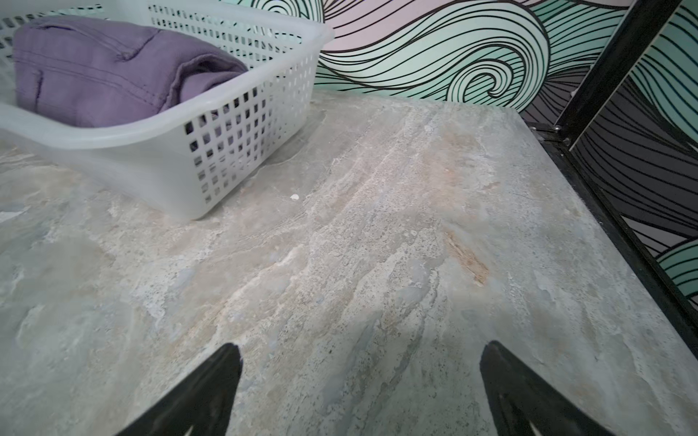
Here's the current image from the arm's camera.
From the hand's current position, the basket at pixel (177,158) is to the left.
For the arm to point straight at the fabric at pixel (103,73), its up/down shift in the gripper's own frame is ten centimetres up.
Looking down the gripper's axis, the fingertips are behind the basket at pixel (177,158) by ten centimetres.
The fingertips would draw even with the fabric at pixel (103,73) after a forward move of seventeen centimetres.
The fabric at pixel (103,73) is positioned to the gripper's left.
